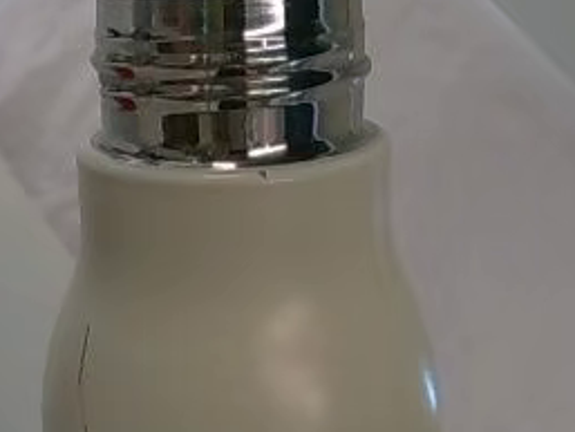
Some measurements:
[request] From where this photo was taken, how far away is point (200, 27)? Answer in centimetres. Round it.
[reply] around 12 cm
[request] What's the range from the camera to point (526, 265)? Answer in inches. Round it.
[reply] around 22 in
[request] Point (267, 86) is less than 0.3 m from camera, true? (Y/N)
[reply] Y
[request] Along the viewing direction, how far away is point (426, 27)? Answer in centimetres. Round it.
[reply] around 59 cm
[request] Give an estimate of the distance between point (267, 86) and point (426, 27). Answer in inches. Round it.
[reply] around 19 in
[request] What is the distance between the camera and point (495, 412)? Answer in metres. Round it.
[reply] around 0.55 m
